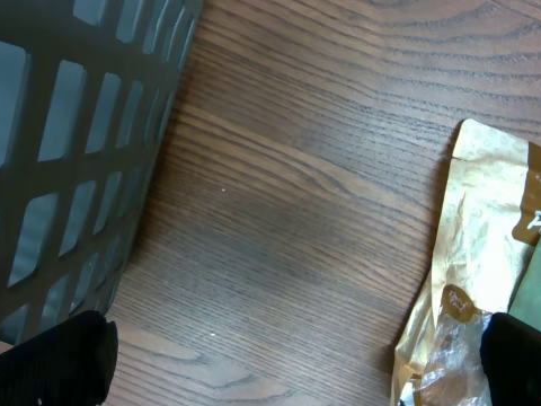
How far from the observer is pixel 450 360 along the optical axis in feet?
0.758

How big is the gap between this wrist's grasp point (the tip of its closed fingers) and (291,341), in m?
0.178

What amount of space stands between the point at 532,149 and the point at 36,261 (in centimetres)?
26.3

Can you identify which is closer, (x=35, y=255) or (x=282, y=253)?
(x=35, y=255)

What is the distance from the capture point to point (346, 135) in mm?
231

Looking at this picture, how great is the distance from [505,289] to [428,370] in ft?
0.236

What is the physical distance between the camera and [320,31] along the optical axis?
22.1 cm

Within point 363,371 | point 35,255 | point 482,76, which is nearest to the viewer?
point 35,255

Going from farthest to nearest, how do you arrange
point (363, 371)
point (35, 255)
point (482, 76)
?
point (363, 371)
point (482, 76)
point (35, 255)

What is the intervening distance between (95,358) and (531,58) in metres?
0.266

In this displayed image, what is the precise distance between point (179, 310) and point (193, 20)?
0.191m

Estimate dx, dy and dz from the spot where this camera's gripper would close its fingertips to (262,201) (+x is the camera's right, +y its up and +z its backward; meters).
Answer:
(-0.009, 0.035, -0.148)

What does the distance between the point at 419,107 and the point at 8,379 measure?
22.9 centimetres

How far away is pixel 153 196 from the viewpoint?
24.9cm

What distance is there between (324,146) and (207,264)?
0.113m

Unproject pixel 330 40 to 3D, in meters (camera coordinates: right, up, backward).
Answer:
(0.037, 0.099, -0.222)

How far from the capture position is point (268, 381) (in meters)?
0.268

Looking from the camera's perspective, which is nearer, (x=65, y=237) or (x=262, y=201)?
(x=65, y=237)

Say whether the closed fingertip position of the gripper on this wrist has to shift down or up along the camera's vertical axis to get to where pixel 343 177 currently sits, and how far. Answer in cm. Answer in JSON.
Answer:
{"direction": "up", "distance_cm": 5.0}

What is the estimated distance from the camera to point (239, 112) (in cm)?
23.4

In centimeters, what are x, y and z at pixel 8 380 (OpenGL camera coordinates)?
(-4.5, -3.1, -6.4)

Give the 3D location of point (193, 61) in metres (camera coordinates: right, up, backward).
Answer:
(-0.048, 0.089, -0.232)

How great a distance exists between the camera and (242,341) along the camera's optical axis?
26.4 cm

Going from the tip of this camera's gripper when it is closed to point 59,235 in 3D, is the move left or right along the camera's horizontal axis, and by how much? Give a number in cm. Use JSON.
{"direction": "left", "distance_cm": 7.8}

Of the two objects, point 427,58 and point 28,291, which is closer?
point 28,291

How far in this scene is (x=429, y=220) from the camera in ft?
0.772

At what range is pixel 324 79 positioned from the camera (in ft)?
0.742
